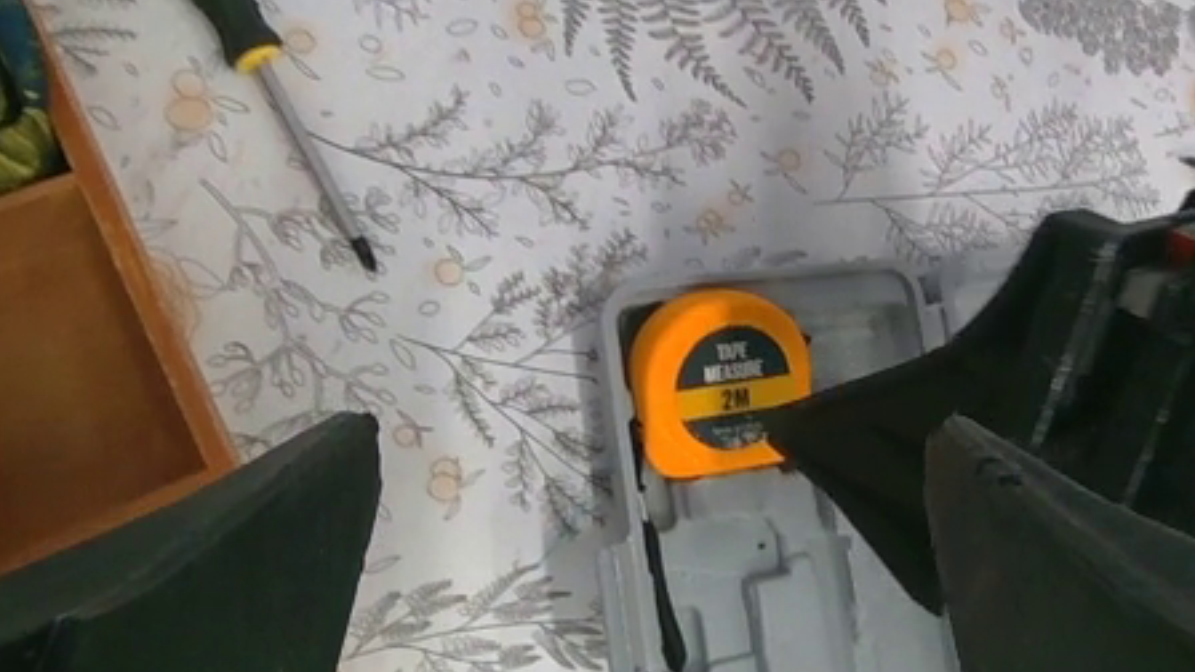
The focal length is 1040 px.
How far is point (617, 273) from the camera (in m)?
0.36
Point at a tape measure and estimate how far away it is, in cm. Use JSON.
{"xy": [716, 358], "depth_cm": 32.8}
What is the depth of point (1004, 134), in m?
0.43
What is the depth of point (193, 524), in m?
0.10
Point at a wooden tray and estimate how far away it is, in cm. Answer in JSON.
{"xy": [12, 401], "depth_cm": 28.7}
